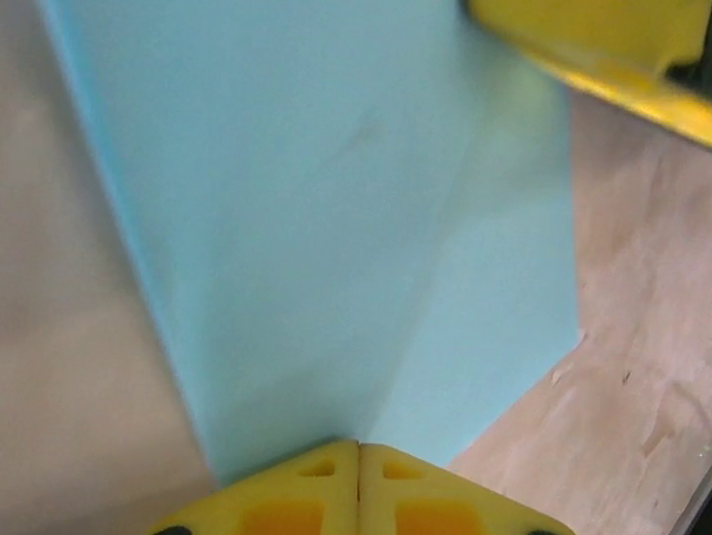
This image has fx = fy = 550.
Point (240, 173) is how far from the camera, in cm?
7

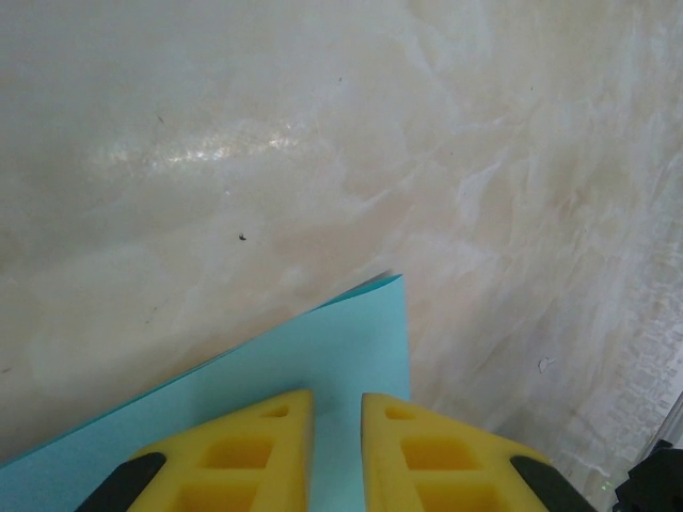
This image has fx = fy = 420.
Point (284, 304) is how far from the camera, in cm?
8

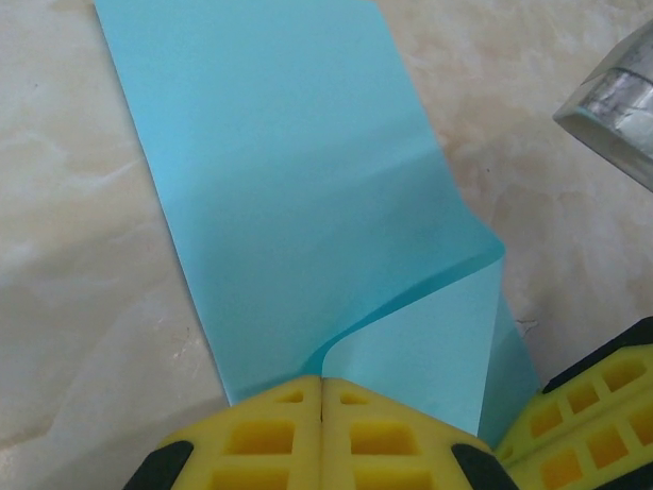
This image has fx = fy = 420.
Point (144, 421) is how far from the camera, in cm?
9

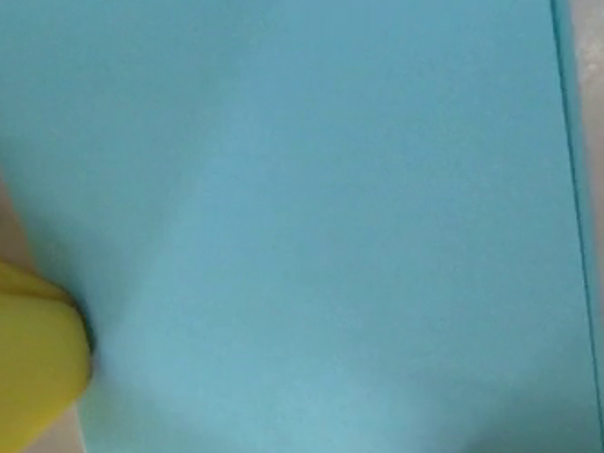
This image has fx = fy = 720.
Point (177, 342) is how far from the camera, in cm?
11

